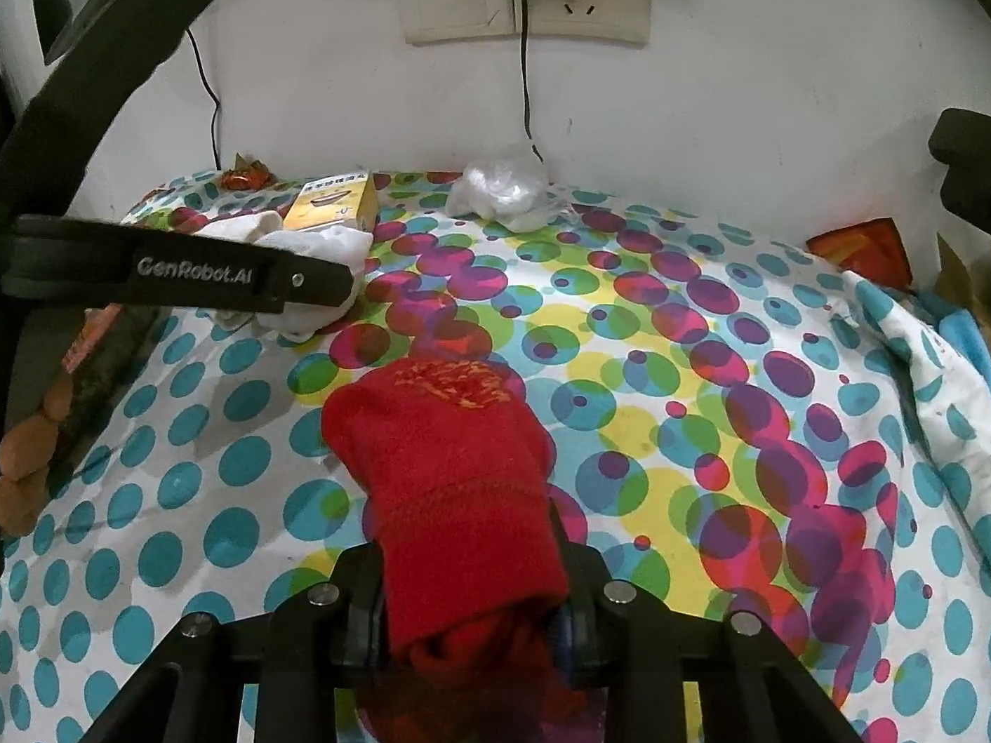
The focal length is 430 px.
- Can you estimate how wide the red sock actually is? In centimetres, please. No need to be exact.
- about 4 centimetres
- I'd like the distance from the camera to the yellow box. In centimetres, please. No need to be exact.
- about 24 centimetres
